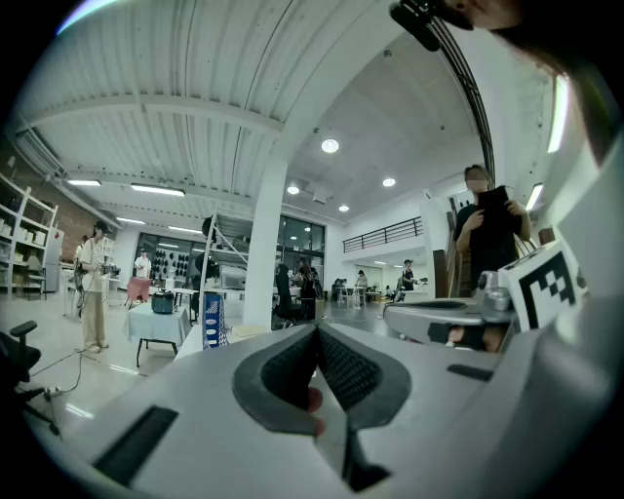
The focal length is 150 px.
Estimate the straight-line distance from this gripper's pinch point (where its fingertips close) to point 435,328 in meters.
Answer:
0.10

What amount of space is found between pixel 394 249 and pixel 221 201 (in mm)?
6453

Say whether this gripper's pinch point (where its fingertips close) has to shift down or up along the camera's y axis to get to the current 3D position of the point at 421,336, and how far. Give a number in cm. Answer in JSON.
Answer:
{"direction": "down", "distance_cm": 2.4}

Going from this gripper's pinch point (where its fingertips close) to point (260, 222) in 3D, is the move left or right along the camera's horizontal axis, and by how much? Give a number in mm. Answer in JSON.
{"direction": "left", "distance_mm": 563}

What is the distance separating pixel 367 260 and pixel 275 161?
675.9 cm

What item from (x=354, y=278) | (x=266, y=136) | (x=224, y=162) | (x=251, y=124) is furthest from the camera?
(x=354, y=278)

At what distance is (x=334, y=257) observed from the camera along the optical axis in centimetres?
814.3

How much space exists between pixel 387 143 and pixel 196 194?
599.2cm

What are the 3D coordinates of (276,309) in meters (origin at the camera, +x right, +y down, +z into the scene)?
(-0.595, 0.921, 2.208)

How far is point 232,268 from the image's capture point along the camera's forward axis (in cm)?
154.7

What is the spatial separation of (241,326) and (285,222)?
23.764ft

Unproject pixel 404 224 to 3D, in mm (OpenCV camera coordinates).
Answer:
(4036, -1207, 5942)

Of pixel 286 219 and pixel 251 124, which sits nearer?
pixel 251 124

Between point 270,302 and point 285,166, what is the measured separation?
5.426ft

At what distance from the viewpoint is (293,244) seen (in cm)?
776.7

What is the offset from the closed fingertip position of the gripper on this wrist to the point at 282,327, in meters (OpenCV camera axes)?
(-0.342, 0.754, 1.321)

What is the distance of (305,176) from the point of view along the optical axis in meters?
6.33

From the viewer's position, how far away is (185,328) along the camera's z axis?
128.2 cm

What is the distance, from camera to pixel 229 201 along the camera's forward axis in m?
2.77

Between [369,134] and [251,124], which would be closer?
[251,124]

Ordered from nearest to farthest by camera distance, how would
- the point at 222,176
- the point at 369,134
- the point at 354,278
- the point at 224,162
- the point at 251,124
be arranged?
the point at 251,124 < the point at 224,162 < the point at 222,176 < the point at 369,134 < the point at 354,278

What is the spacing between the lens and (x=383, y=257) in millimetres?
6728

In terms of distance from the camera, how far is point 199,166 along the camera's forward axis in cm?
192.5

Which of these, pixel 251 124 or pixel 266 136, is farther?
pixel 266 136

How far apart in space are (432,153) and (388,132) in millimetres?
2129

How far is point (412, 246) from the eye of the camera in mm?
5363

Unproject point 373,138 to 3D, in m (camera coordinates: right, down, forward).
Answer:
(2.072, -3.907, 4.151)
